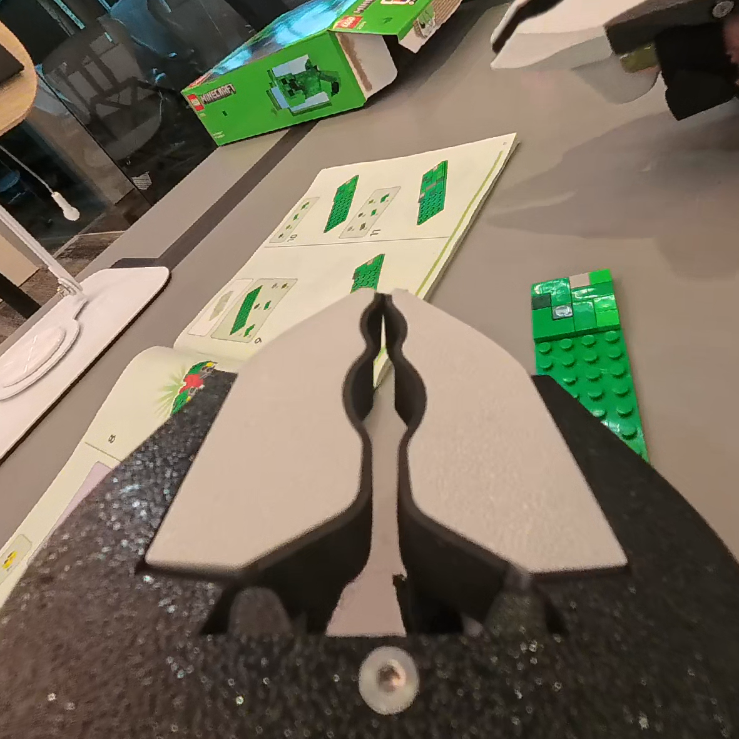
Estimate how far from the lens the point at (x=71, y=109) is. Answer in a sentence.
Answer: The estimated depth of the point at (x=71, y=109) from the camera is 329.3 cm.
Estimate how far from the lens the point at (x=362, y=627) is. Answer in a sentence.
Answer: The estimated depth of the point at (x=362, y=627) from the camera is 16.7 cm.
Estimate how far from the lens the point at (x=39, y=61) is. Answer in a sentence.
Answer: The estimated depth of the point at (x=39, y=61) from the camera is 343.0 cm.
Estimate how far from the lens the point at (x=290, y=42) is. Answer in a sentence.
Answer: The estimated depth of the point at (x=290, y=42) from the camera is 47.6 cm.
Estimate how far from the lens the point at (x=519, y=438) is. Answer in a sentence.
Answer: The estimated depth of the point at (x=519, y=438) from the camera is 8.3 cm.
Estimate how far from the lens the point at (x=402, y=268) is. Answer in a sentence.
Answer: The estimated depth of the point at (x=402, y=268) from the camera is 27.7 cm.
